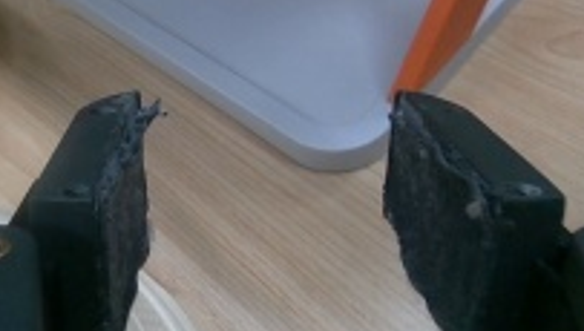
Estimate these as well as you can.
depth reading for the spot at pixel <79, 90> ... 9.3 inches
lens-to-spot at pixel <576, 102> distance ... 8.4 inches
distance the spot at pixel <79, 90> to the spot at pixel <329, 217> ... 4.4 inches
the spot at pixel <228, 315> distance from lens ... 7.3 inches
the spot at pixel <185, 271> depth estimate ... 7.6 inches
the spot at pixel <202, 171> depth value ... 8.3 inches
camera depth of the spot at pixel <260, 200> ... 8.1 inches
